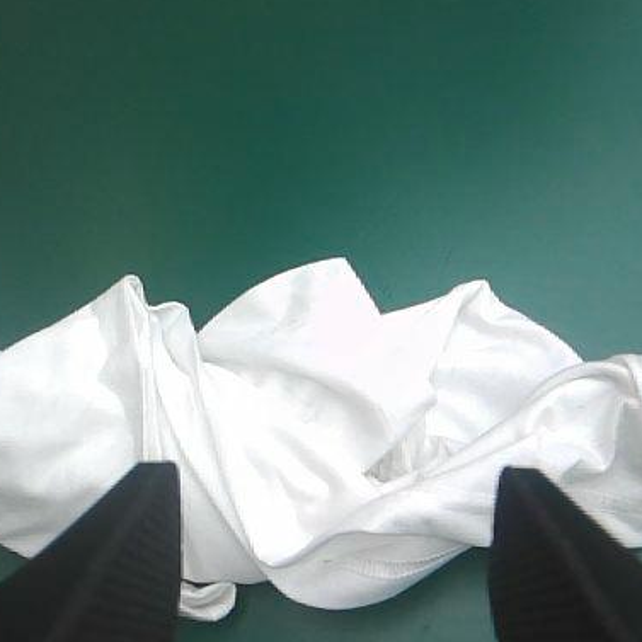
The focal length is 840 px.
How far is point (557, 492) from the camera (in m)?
0.110
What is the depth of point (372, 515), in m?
0.287
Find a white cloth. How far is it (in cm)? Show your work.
Position in the image: (341, 435)
Opposite edges: (191, 615), (230, 304)
Size in pixels = √((230 − 191)² + (615 − 304)²) = 313 px
Actual size ≈ 13.2 cm
Depth = focal length × actual size / size in pixels = 840 × 13.2 / 313 = 35.4 cm
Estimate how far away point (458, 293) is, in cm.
38.8
